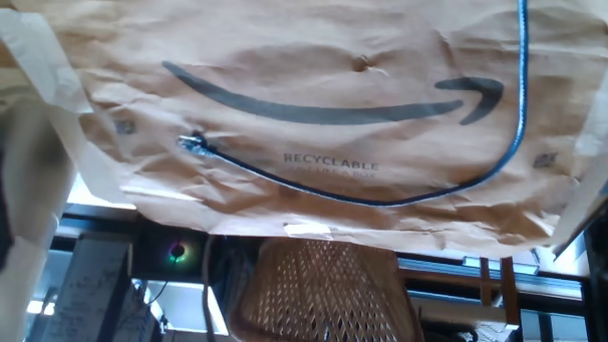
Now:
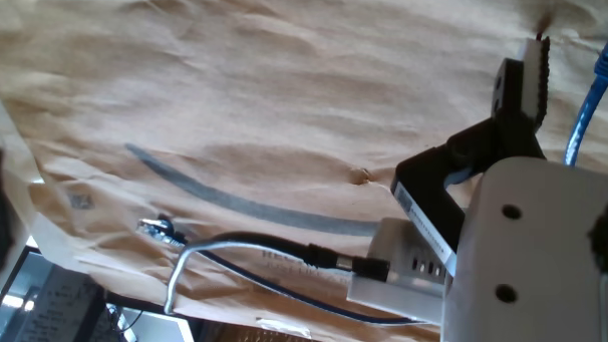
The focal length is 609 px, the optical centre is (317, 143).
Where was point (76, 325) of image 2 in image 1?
[102, 313]
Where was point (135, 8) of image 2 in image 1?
out of view
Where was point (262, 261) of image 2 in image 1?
[284, 165]
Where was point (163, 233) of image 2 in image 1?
[198, 146]
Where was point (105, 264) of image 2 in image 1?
[148, 190]
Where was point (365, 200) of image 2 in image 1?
[367, 86]
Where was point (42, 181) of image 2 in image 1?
[91, 110]
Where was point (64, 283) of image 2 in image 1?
[85, 274]
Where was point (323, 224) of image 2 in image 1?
[333, 116]
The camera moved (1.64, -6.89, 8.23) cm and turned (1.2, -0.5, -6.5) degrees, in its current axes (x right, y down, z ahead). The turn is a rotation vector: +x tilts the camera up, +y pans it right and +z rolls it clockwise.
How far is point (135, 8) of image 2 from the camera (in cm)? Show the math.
Same point in image 1: out of view, so can't triangulate
Depth: about 29.6 cm
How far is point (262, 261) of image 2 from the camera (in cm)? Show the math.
Same point in image 1: (284, 165)
Lens distortion: small
With the camera's turn undone = (284, 165) rotated by (-1.2, 0.5, 6.5) degrees = (286, 174)
Parallax in y = 174 - 261 = -87 px
Pixels from centre = 174 - 143 = 31 px
Depth = (focal length * move down - pixels from centre * move ahead) / parallax = (609 * (-6.89) - 31 * 8.23) / (-87) = (-4196.01 - 255.13) / (-87) = -4451.14 / (-87) = 51.2 cm
